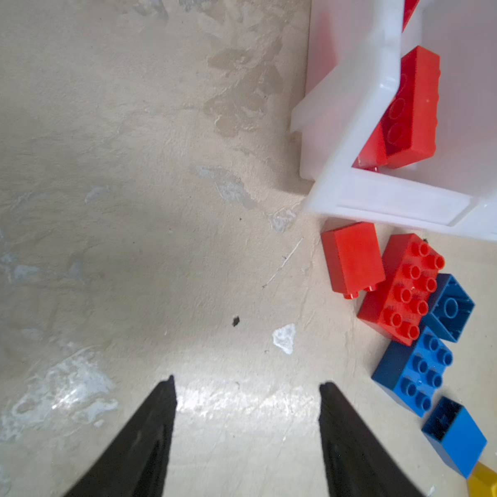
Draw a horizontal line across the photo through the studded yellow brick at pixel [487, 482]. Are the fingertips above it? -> yes
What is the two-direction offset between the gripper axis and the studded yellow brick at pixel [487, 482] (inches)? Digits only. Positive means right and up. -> (+7.1, -6.2)
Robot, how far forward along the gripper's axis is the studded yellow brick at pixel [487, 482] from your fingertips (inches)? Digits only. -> 1.9
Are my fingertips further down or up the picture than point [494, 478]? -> up
